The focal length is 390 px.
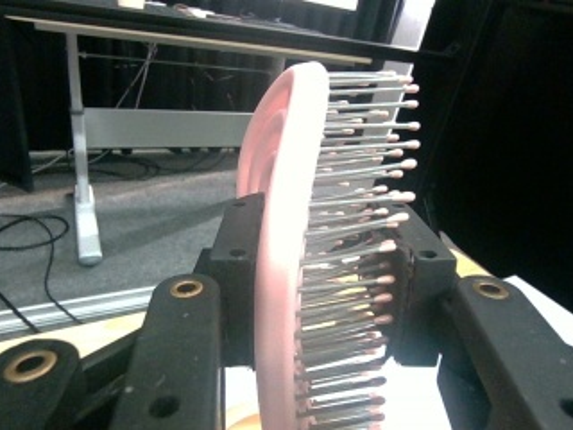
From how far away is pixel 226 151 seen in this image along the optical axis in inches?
87.68

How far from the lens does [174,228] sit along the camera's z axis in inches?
60.15

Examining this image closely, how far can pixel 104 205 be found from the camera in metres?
1.562

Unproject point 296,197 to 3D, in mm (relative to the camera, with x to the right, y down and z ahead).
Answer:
(2, -3, 77)

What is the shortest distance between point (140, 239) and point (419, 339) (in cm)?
146.6

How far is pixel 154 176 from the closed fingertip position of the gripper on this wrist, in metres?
1.848

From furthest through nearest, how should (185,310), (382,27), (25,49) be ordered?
(382,27)
(25,49)
(185,310)

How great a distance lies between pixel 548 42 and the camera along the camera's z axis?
109.1 centimetres

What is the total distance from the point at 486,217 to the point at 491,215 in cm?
2.1

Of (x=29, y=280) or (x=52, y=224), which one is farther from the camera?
(x=52, y=224)

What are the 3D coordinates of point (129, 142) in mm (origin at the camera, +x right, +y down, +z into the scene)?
(-607, -281, 1492)

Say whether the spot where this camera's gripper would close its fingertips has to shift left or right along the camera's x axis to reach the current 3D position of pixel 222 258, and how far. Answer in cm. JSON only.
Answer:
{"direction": "left", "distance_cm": 2.0}

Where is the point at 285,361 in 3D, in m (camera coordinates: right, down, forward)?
(0.000, 0.028, 0.073)

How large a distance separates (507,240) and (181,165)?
58.00 inches

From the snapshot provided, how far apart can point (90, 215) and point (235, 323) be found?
152.3 centimetres

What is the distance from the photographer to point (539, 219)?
1.163m

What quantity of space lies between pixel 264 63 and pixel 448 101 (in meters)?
0.874

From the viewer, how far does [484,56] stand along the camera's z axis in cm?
123.5

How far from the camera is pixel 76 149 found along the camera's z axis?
1.380 meters

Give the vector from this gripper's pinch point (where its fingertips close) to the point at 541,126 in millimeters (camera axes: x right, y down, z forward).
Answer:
(733, -265, 1023)

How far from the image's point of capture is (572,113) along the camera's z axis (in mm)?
1061

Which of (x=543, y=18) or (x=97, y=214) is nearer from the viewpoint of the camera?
(x=543, y=18)

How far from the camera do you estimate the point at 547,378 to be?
54 mm

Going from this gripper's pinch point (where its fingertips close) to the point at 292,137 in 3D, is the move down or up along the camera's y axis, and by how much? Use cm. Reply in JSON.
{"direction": "up", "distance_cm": 2.4}

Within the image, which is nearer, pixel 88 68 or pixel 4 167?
pixel 4 167

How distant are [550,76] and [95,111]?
145.3 centimetres

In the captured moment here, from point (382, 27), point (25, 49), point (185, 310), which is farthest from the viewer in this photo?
point (382, 27)
